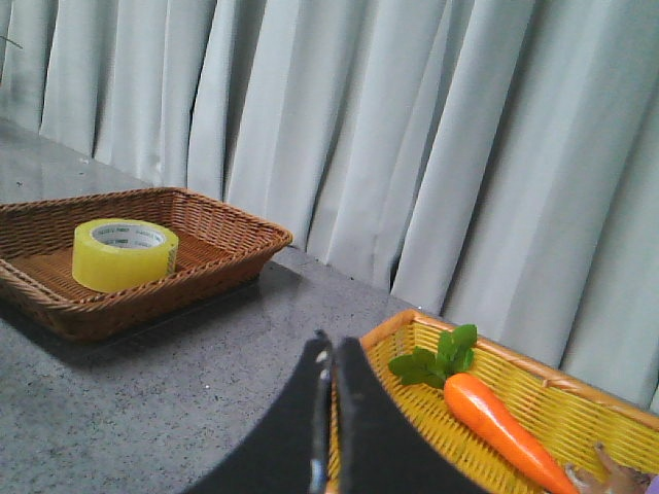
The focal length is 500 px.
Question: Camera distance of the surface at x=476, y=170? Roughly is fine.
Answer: 65 cm.

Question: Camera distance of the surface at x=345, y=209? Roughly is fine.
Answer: 74 cm.

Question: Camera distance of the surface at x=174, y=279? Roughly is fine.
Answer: 50 cm.

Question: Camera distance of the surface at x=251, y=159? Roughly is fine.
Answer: 83 cm.

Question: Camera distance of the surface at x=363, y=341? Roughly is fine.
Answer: 47 cm.

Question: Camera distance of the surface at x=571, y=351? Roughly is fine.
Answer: 65 cm.

